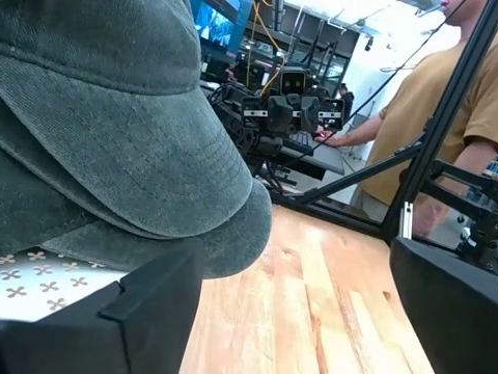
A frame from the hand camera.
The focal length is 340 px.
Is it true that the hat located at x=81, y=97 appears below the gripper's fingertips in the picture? no
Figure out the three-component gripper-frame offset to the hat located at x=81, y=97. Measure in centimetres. left 8.7, up 4.4 and forward 4.8
